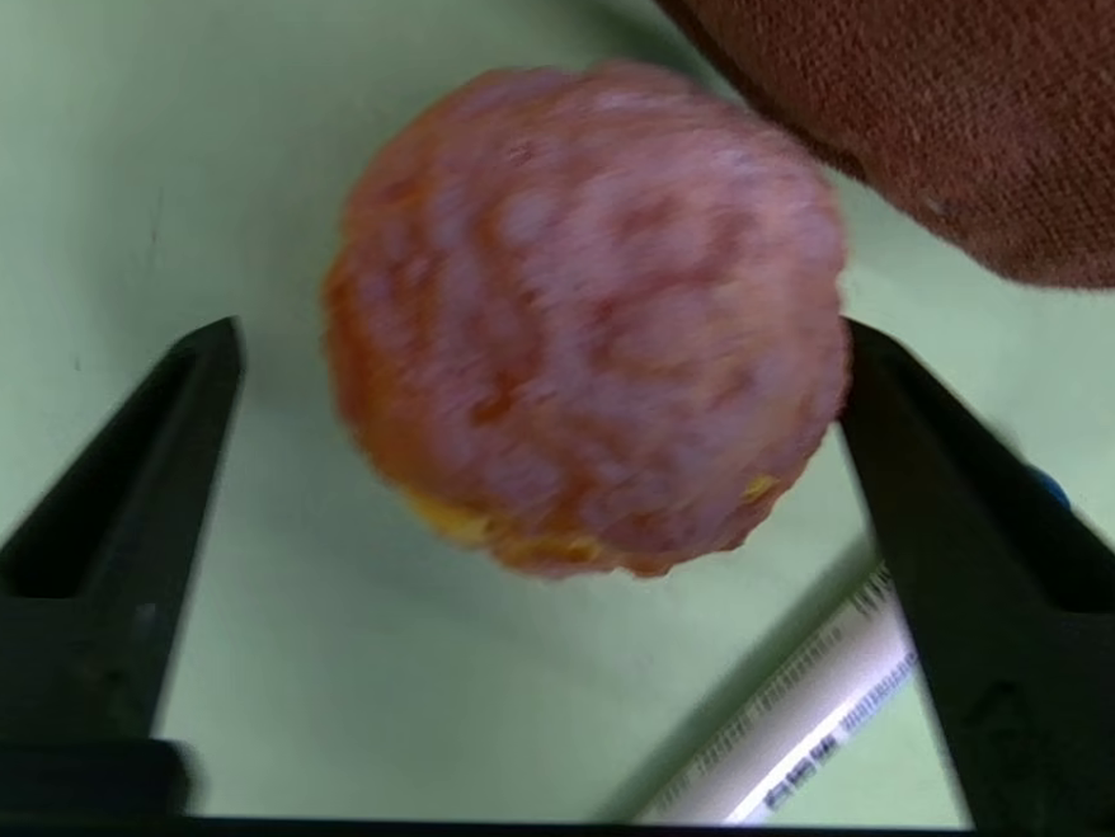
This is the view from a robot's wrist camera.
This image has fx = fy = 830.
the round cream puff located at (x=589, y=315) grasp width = 6.2 cm
